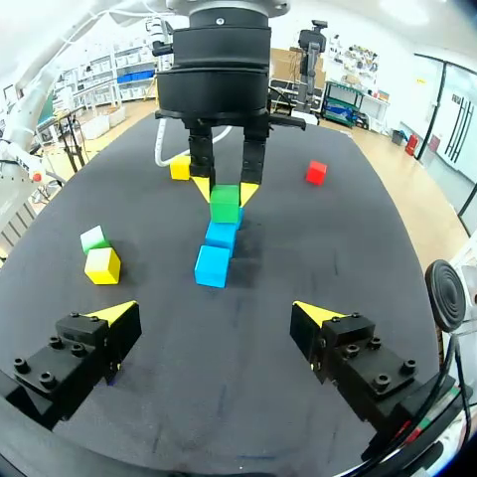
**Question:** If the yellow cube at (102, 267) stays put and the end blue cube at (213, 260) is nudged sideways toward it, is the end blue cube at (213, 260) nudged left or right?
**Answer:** left

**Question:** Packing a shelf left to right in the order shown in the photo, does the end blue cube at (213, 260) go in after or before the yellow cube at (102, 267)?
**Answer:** after

